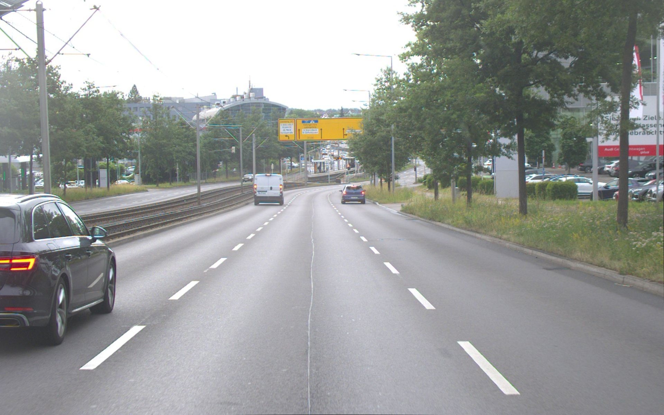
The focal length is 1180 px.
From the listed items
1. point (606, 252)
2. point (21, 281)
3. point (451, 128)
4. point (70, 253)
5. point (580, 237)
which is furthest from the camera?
point (451, 128)

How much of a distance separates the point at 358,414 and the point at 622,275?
38.6ft

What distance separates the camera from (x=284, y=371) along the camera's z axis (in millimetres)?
9742

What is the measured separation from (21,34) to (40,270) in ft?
98.3

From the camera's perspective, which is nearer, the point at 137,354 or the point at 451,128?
the point at 137,354

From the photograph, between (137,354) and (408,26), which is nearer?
(137,354)

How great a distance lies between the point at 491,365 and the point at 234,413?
2.95 m

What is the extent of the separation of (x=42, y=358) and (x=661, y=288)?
9.59m

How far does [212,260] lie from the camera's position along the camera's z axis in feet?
77.8

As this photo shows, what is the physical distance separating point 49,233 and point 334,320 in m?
4.64

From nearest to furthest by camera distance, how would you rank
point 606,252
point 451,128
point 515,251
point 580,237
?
point 606,252 → point 580,237 → point 515,251 → point 451,128

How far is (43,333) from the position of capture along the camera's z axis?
32.5 feet

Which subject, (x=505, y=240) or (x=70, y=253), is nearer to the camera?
(x=70, y=253)

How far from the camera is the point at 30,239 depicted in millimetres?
9651

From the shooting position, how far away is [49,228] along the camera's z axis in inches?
378

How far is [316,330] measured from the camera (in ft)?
40.9

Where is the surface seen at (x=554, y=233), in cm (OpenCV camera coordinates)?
(527, 70, 2782)

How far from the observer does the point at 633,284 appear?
18.1 m

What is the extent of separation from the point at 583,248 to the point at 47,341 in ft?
48.3

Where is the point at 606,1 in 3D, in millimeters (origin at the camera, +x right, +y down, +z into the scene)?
(5720, -4130, 24468)

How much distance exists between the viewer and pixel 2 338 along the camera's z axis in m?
9.45

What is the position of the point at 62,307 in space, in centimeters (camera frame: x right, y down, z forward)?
(-247, 95, 1095)

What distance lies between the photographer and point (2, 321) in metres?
9.45
